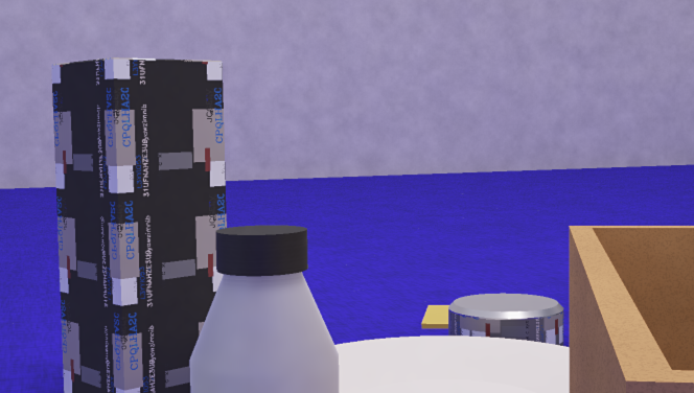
Q1. Does the gap between the lens and the surface at (x=489, y=282) exceed 50cm? Yes or no?
A1. yes

Q2. Does the gap between the lens and the bottle at (x=264, y=348) exceed 70cm? Yes or no?
A2. no

Q3. Does the gap between the lens and the surface at (x=685, y=377) exceed 9cm? Yes or no?
A3. yes

Q4. Does the gap between the lens and the can at (x=508, y=318) exceed 58cm? Yes or no?
A4. yes

Q5. Does the gap between the lens and the surface at (x=243, y=297) exceed 10cm? Yes or no?
A5. yes

Q6. Does the gap between the lens and the box at (x=136, y=230) exceed 100cm? Yes or no?
A6. no

